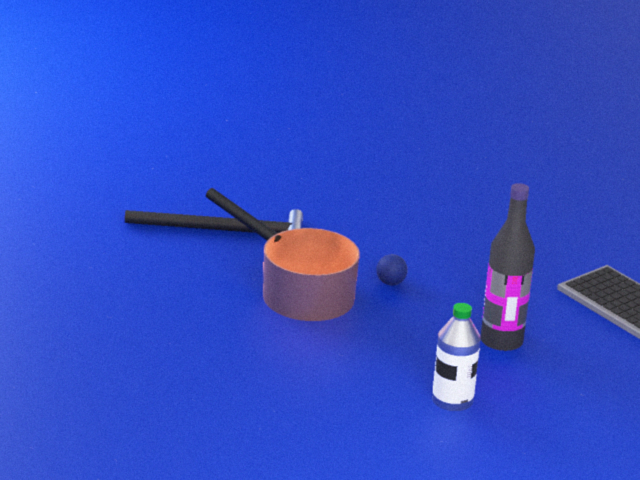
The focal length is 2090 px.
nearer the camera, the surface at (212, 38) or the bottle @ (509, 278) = bottle @ (509, 278)
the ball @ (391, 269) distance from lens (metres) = 3.77
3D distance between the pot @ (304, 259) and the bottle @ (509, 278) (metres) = 0.43
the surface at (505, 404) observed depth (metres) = 3.49
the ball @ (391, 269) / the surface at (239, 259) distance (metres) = 0.29
